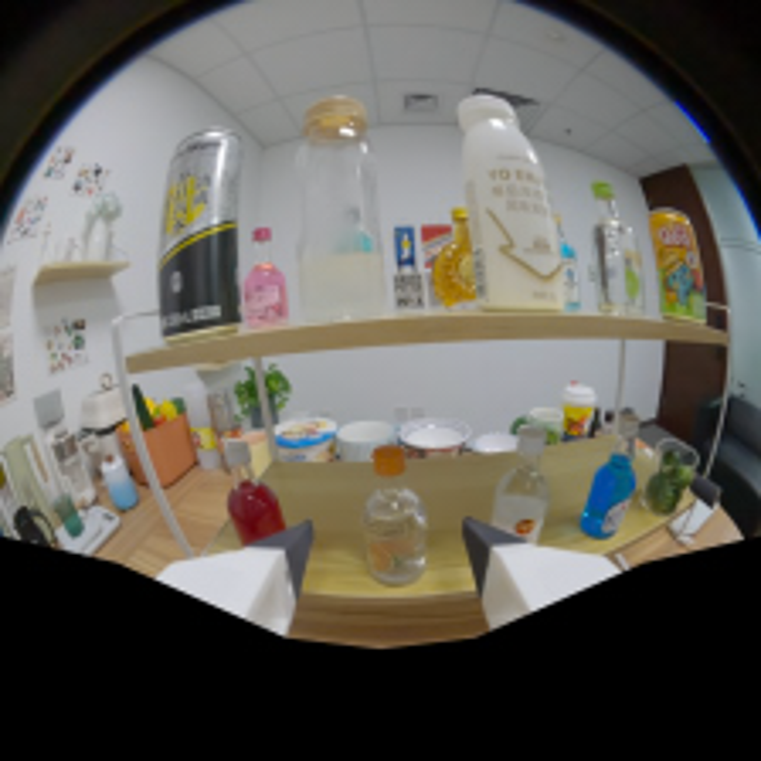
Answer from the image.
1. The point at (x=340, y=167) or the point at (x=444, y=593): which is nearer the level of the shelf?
The point at (x=444, y=593)
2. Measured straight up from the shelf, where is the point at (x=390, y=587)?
0.0 cm
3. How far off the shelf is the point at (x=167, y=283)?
20.6 cm
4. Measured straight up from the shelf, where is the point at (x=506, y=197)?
23.1 cm
